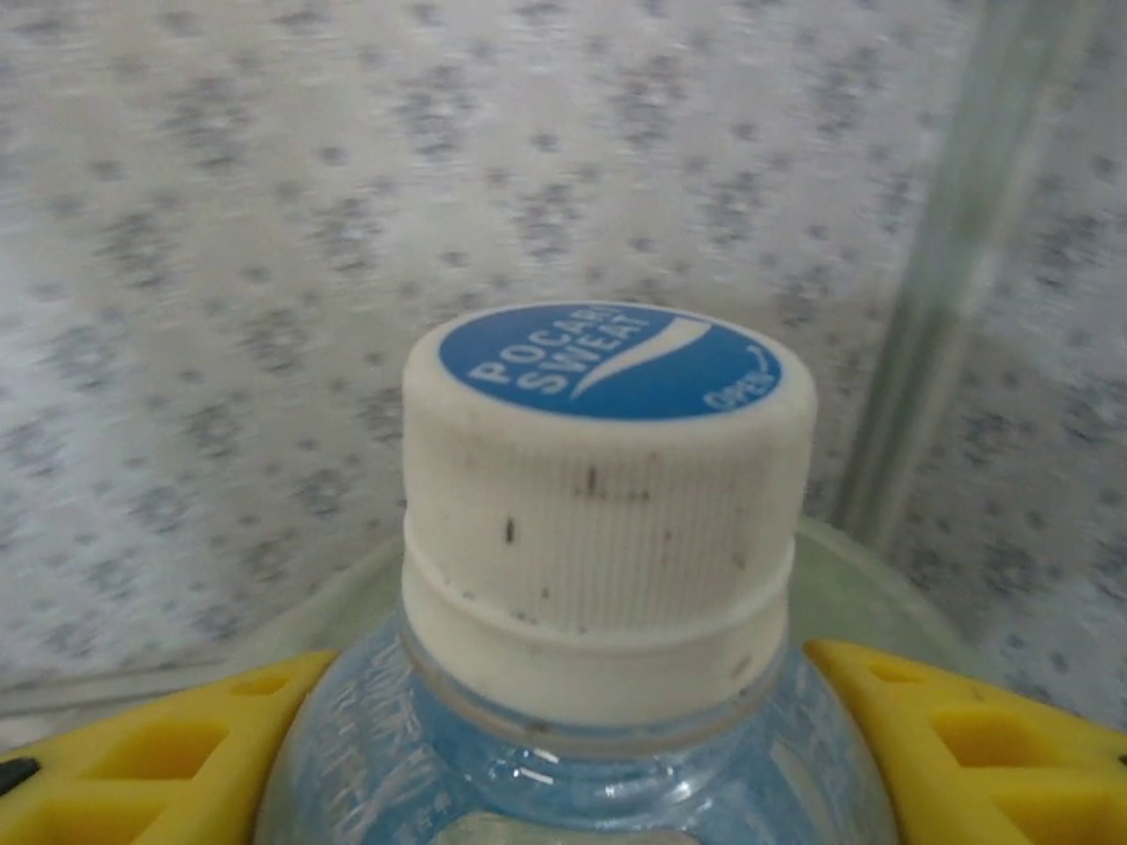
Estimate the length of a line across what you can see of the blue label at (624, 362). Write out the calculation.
Real span ≈ 3.6 cm
Endpoints: (441, 348), (780, 374)
Span in the image = sqrt((780 - 441)^2 + (374 - 348)^2) = 340 px
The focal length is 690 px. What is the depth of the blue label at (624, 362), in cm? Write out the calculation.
Distance = focal length * real span / span in the image = 690 * 3.6 / 340 = 7.3 cm
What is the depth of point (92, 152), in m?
0.352
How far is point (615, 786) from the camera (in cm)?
6.8
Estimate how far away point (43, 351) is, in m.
0.411
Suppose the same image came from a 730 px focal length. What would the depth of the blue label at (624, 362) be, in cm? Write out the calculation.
Distance = focal length * real span / span in the image = 730 * 3.6 / 340 = 7.7 cm
